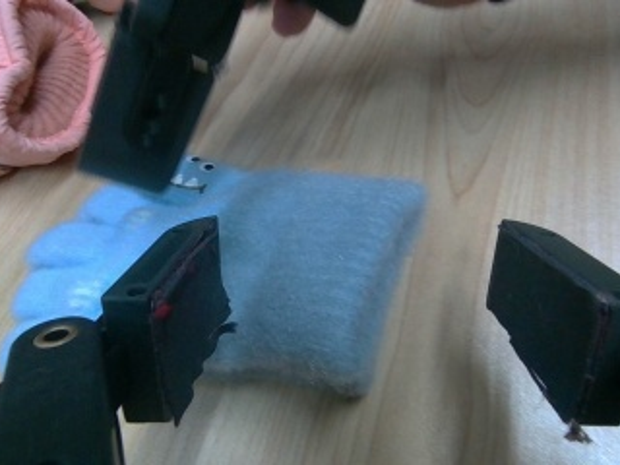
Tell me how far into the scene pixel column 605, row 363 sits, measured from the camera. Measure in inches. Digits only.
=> 2.6
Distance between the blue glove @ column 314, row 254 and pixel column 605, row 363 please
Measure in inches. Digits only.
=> 2.9
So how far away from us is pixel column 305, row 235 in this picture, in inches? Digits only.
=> 5.0
